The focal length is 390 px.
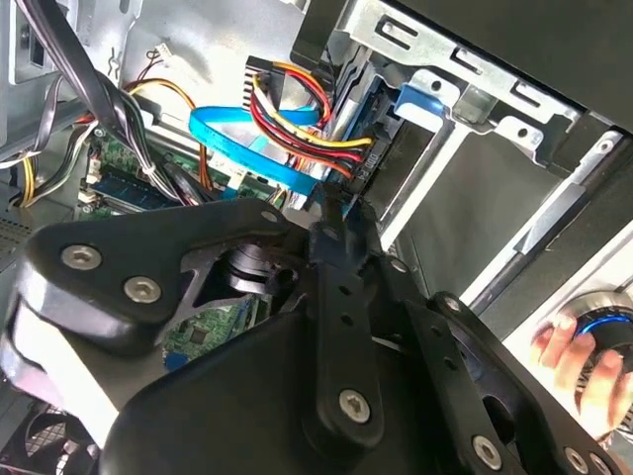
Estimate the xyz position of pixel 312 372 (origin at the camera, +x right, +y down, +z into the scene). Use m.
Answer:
(0.000, 0.024, 0.069)

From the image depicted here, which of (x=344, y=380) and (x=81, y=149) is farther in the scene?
(x=81, y=149)

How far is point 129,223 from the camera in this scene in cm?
8.4

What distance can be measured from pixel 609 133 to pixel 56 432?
41.2 centimetres

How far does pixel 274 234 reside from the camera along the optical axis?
0.107 metres

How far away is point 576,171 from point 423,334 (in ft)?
0.292

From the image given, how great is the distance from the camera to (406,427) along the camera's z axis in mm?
72

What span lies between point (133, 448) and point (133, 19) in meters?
0.229

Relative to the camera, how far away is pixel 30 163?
0.919 feet

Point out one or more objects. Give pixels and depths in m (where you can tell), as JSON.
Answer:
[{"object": "black plug", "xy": [365, 161], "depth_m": 0.141}, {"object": "flat blue disk wire", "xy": [246, 151]}]

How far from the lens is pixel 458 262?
22.4 cm

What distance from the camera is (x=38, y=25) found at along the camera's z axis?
153mm

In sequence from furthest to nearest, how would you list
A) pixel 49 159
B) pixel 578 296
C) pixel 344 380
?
pixel 578 296 → pixel 49 159 → pixel 344 380

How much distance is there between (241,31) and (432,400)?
0.266m

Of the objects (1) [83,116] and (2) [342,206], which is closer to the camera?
(2) [342,206]

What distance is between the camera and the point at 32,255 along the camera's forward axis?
6.7 cm

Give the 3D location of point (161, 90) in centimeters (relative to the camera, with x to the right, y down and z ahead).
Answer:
(-11.0, -10.5, 28.1)

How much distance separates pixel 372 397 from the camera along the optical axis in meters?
0.066
